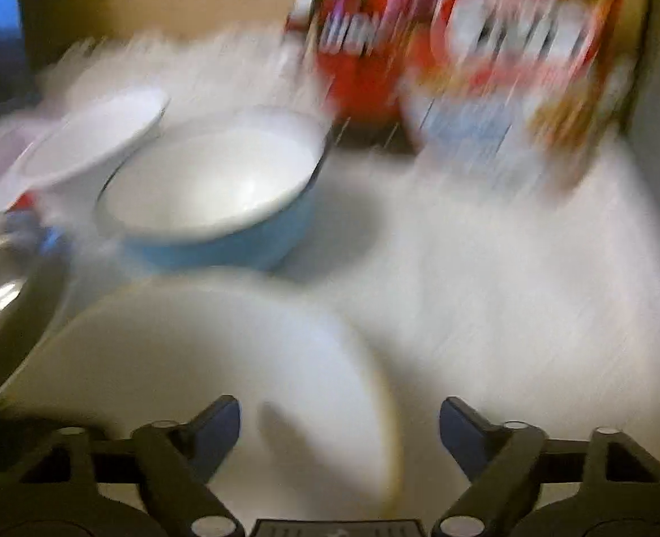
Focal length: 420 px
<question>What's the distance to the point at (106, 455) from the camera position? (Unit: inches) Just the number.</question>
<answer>2.9</answer>
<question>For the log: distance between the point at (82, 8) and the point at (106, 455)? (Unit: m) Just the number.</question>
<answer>0.636</answer>
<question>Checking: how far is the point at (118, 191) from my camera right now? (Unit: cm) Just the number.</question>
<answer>24.2</answer>
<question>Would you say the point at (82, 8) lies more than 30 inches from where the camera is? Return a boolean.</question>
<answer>False</answer>
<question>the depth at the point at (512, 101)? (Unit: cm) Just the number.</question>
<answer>26.2</answer>
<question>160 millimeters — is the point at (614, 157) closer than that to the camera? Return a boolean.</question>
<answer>False</answer>
